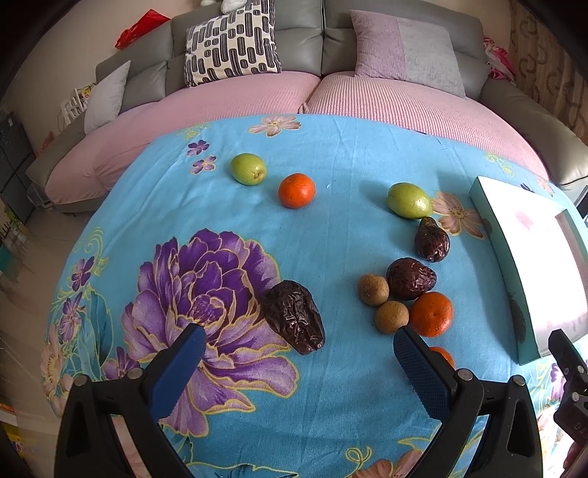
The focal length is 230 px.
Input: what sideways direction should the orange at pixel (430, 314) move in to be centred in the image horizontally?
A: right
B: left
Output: B
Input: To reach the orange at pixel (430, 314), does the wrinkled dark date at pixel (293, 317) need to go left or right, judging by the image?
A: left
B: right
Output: B
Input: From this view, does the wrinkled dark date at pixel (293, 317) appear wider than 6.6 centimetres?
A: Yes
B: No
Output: B
